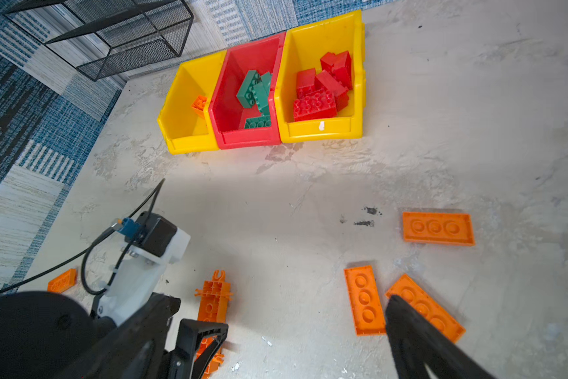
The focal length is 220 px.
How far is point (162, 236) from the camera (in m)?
0.212
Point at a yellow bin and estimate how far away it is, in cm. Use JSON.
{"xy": [338, 34], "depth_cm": 35.7}
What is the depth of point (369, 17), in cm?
42.7
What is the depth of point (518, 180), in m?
0.244
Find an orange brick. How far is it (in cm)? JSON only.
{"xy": [406, 289], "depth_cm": 23.4}
